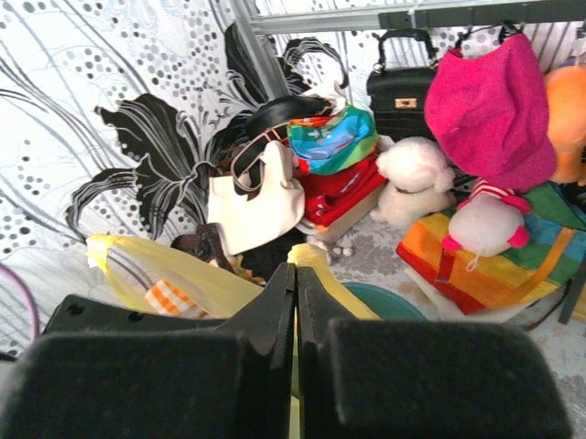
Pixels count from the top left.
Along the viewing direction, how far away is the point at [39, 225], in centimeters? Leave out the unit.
68.6
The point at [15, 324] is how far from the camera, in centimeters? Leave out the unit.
71.0
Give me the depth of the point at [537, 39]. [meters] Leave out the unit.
0.504
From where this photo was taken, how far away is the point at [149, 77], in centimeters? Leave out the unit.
74.3
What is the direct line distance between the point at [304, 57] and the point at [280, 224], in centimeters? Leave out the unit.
40.5
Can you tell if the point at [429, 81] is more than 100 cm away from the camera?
nope
